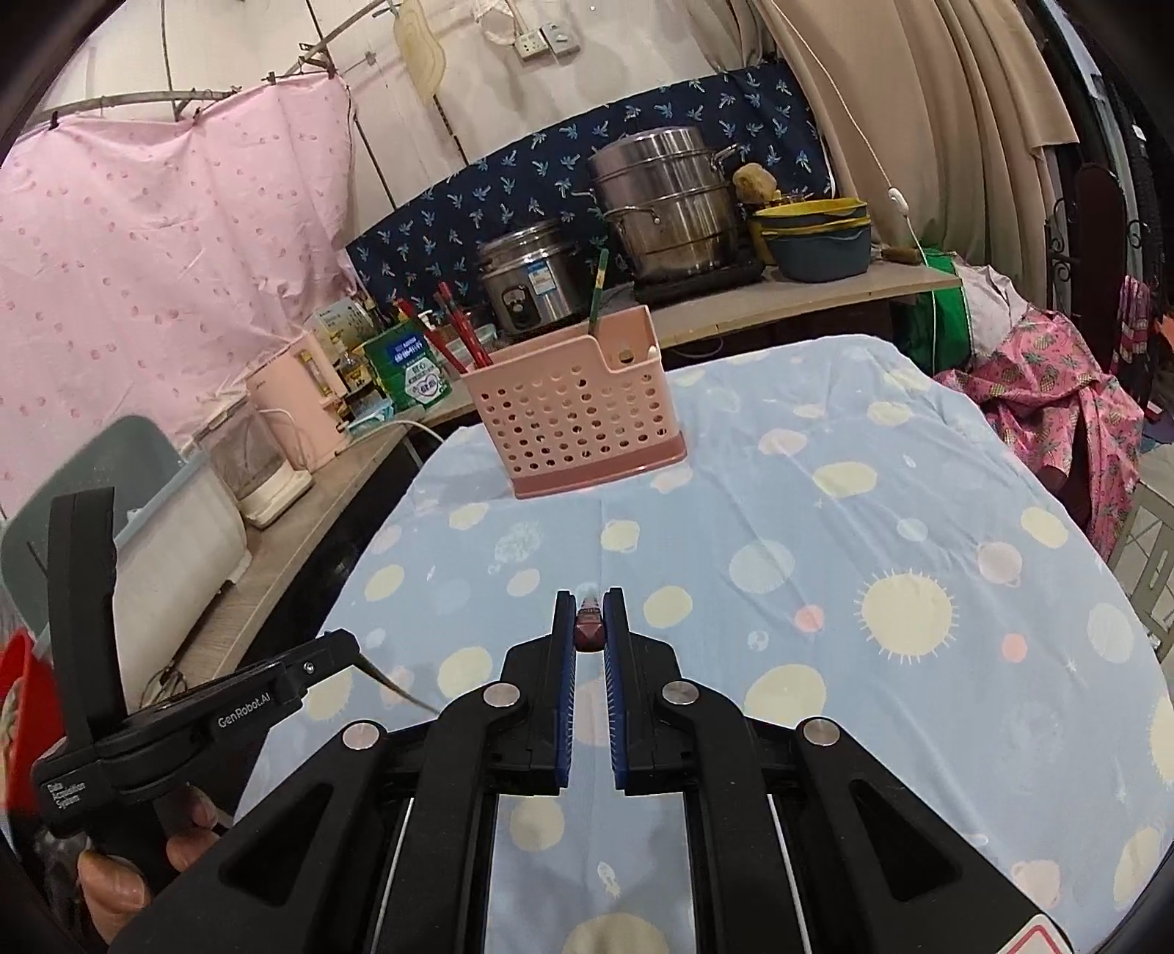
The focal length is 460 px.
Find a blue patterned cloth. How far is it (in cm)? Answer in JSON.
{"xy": [523, 183], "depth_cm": 104.1}
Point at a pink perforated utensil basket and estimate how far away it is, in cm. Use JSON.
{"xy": [572, 409], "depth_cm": 41.8}
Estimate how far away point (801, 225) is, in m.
0.641
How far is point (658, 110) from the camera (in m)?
0.880
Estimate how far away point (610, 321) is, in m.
0.427
